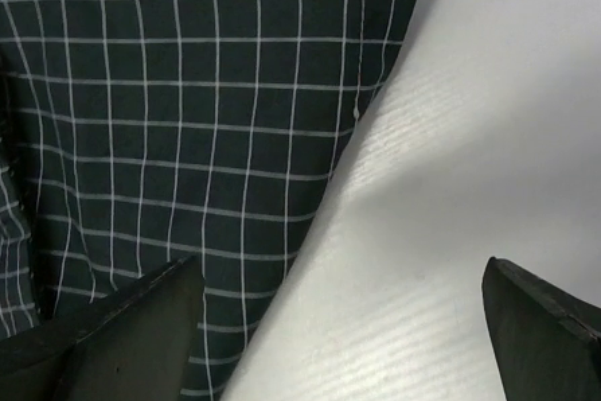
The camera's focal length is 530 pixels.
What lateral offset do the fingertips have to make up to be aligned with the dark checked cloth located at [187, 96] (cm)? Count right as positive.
-6.2

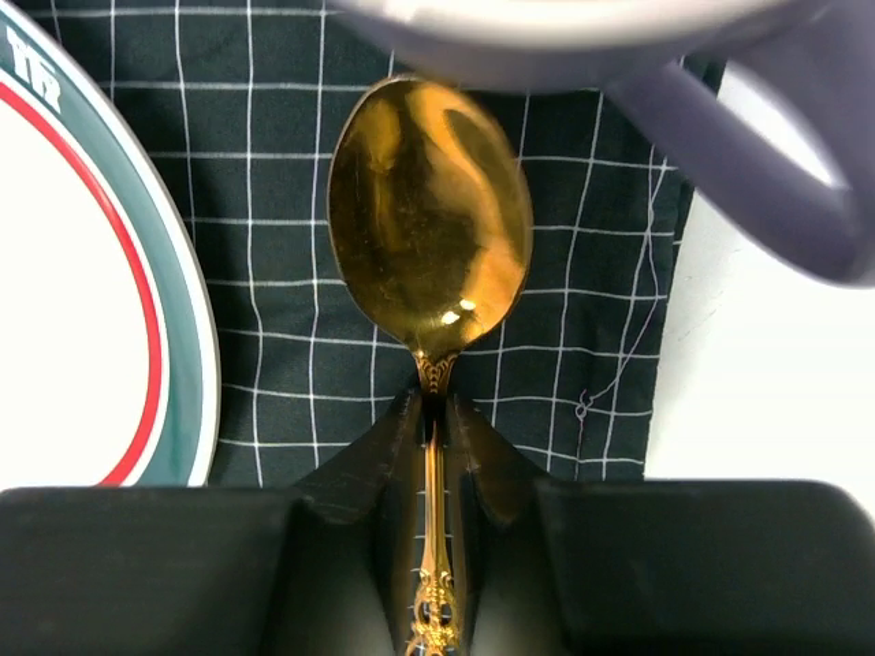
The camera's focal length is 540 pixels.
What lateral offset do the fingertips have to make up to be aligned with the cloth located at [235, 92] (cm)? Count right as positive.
-4.9

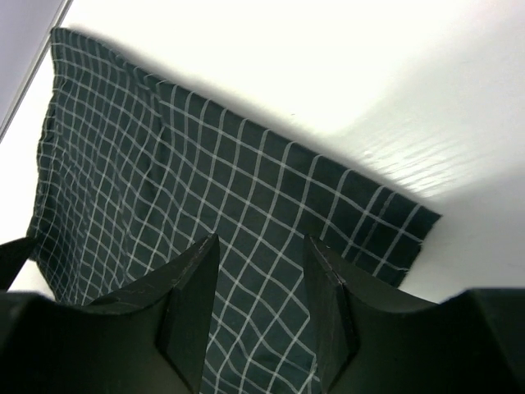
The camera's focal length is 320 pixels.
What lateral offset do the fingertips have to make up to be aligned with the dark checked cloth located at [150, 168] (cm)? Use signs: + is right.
-8.9

